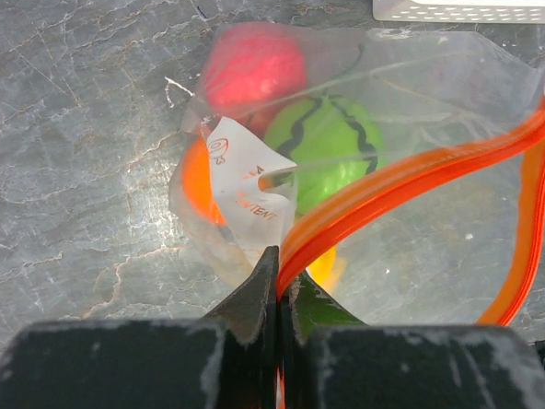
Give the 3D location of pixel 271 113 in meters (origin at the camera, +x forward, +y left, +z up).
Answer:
(0.340, 0.001, 0.085)

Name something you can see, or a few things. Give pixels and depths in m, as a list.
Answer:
- bag (427,254): 0.376 m

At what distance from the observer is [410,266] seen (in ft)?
1.236

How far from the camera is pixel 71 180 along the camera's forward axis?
0.317 m

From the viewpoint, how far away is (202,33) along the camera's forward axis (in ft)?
0.994

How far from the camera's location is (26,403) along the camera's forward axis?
3.0 centimetres

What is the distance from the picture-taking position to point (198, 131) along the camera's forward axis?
1.053 ft

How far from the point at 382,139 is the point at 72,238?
310 millimetres

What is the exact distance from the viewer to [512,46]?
0.337m

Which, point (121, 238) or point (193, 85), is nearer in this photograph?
point (193, 85)

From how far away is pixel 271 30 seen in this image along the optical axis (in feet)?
1.016

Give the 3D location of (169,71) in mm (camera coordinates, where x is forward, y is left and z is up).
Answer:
(307, 87, 112)

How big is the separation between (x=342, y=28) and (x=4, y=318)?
40.5cm

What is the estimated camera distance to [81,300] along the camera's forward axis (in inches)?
13.44

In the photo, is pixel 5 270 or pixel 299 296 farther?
pixel 5 270

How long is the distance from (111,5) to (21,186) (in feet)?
0.555
